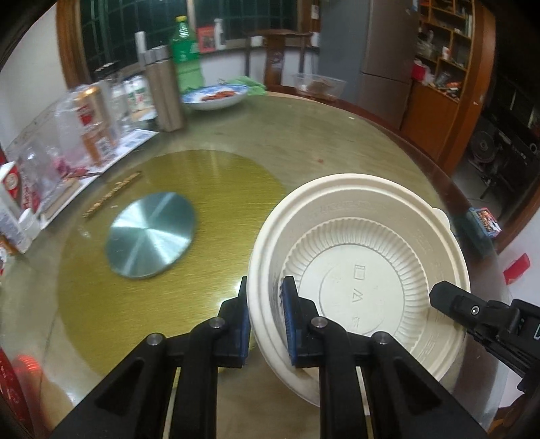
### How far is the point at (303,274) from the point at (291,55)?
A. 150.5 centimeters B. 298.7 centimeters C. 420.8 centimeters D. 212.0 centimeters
A

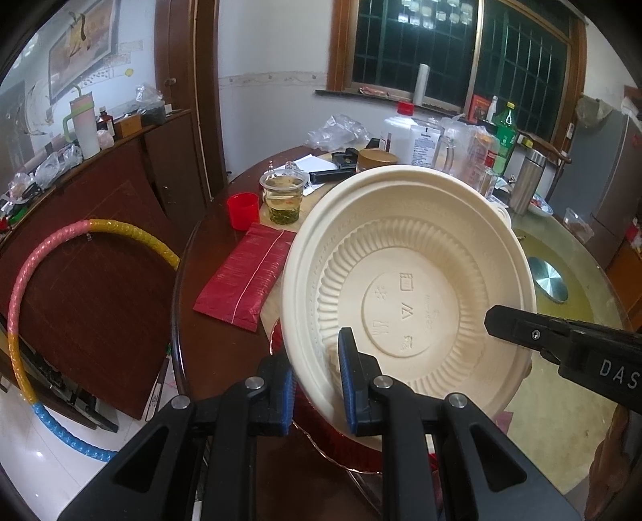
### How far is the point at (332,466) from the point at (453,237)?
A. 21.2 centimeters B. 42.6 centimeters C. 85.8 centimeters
A

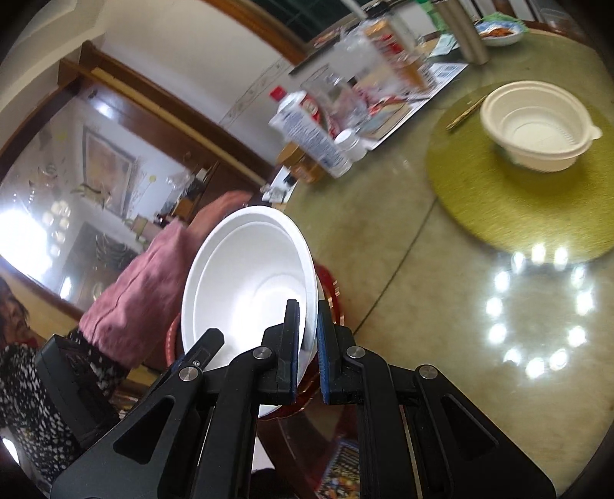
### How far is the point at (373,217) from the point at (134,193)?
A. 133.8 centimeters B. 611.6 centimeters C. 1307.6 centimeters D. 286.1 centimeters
A

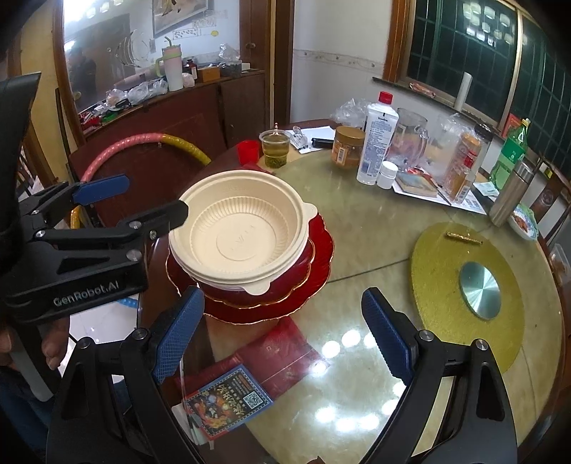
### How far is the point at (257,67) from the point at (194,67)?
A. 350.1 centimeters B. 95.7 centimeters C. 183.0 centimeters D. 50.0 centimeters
D

